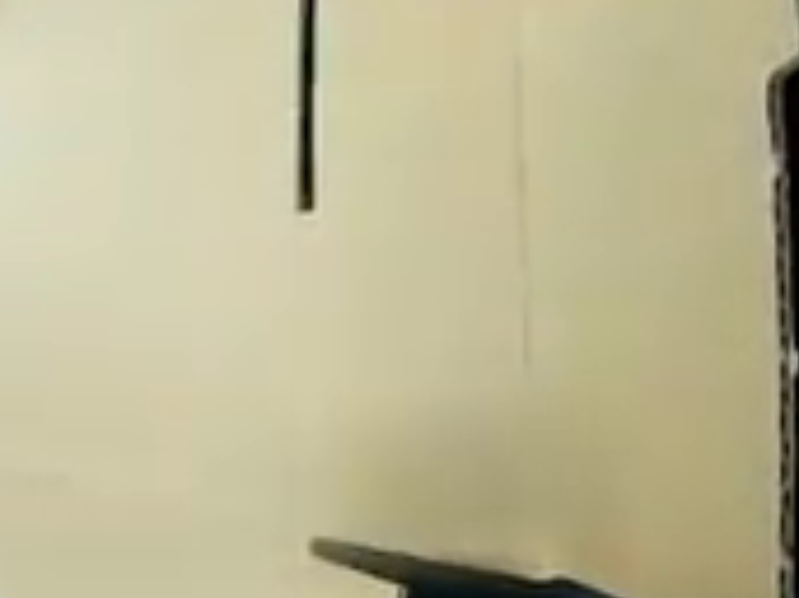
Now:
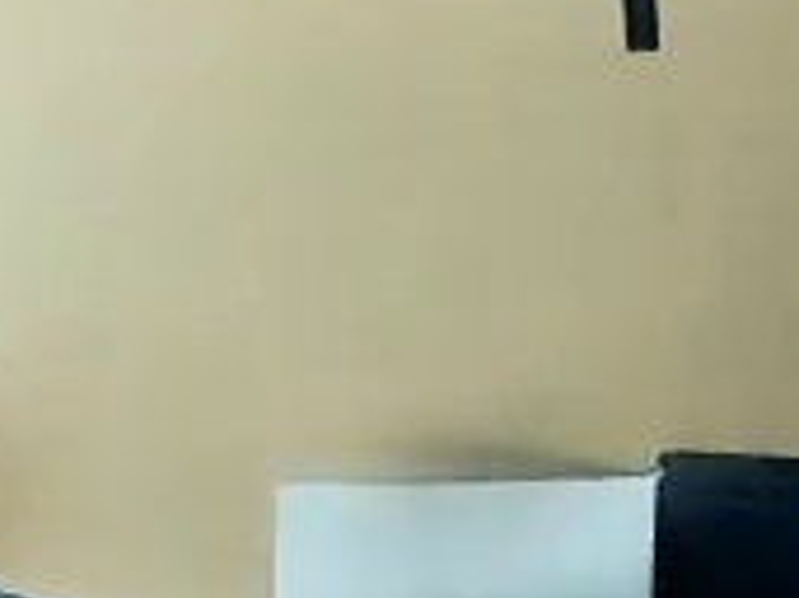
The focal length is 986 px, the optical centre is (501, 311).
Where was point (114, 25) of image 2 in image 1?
[63, 178]
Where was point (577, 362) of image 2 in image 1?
[267, 456]
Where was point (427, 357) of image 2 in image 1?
[196, 444]
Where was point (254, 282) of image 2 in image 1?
[120, 379]
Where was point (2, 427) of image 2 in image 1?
[4, 473]
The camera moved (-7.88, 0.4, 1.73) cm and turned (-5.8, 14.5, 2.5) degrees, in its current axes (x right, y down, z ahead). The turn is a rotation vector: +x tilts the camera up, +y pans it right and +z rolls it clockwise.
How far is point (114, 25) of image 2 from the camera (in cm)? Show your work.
In image 1: (63, 178)
Lens distortion: too large to triangulate
Depth ≈ 14.4 cm
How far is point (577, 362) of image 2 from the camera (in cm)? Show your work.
In image 1: (267, 456)
Lens distortion: small
Without the rotation = (267, 456) rotated by (5.8, -14.5, -2.5) degrees = (-10, 381)
Disparity in x = -10 − 577 = -587 px
Pixels from centre = -10 − 501 = -511 px
Depth = (focal length × move right − pixels from centre × move ahead) ÷ disparity = (986 × (-7.88) − (-511) × 1.73) ÷ (-587) = (-7769.68 − (-884.03)) ÷ (-587) = -6885.65 ÷ (-587) = 11.7 cm
